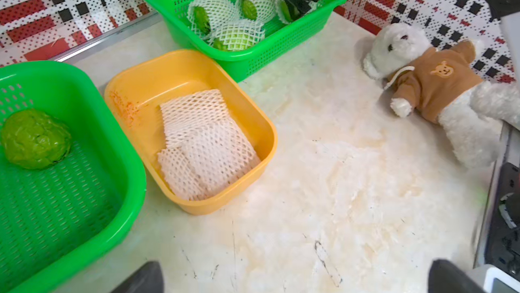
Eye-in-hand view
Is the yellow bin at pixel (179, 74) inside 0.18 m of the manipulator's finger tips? No
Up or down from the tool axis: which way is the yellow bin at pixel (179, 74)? Down
